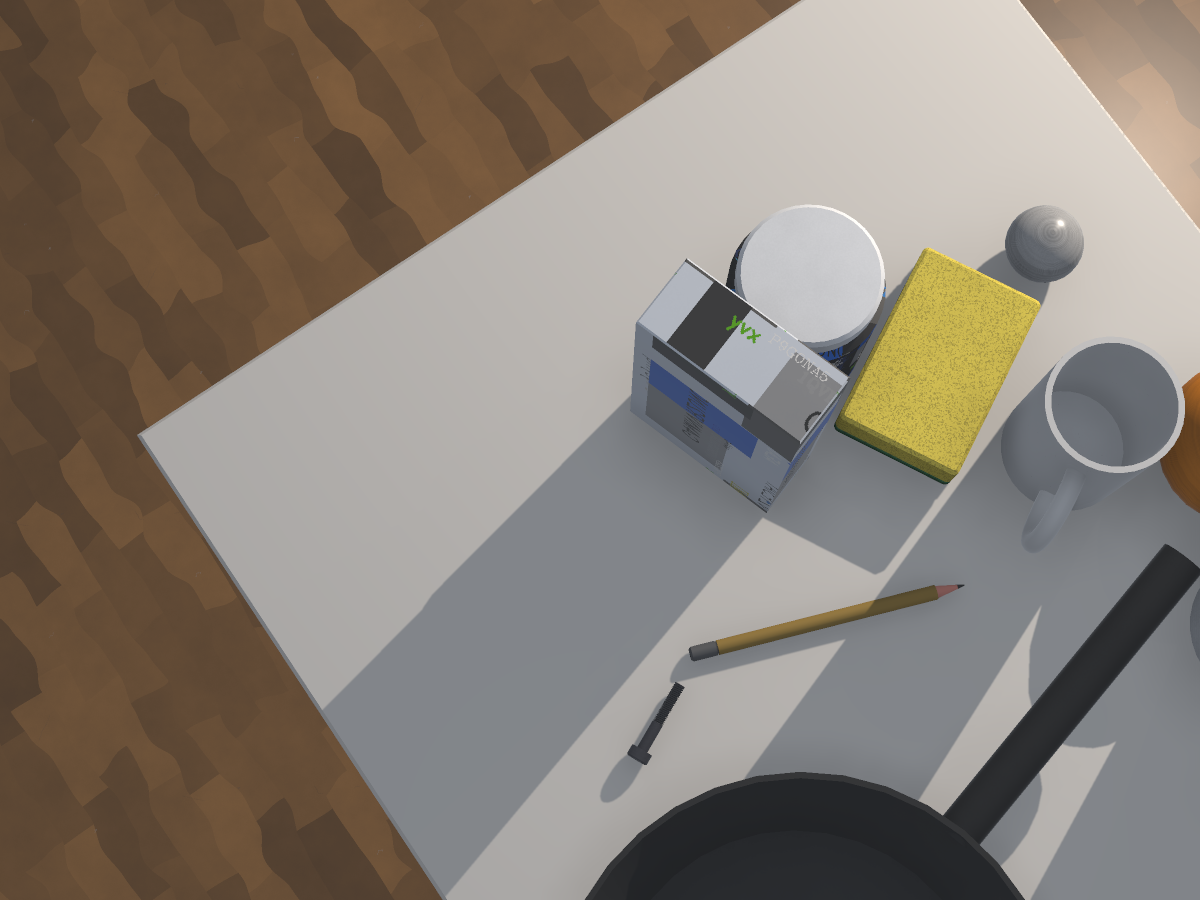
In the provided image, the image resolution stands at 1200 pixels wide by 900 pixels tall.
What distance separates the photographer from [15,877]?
6.013 feet

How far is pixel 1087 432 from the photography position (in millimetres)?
1006

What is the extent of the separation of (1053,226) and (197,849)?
1.151 metres

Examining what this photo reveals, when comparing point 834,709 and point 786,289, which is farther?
point 834,709

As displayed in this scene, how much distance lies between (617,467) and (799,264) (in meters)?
0.160

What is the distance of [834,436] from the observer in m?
1.010

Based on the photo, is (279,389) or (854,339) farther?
(279,389)

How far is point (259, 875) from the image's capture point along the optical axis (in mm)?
1833

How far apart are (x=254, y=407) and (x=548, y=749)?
9.17 inches

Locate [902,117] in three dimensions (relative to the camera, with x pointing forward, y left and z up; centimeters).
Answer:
(104.5, -16.2, 17.8)

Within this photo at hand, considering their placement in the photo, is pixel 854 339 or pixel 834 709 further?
pixel 834 709

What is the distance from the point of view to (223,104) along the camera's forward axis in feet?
6.519

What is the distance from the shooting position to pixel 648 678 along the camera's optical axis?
985 mm

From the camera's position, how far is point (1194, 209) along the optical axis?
1.963 m

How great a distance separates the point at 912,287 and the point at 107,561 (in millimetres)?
1116

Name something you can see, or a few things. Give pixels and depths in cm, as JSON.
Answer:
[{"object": "ball", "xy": [1044, 243], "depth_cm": 99.1}, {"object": "bolt", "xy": [655, 727], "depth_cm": 97.2}]

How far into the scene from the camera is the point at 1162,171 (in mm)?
1972

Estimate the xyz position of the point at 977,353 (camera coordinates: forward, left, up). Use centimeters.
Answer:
(98.9, -19.1, 4.9)
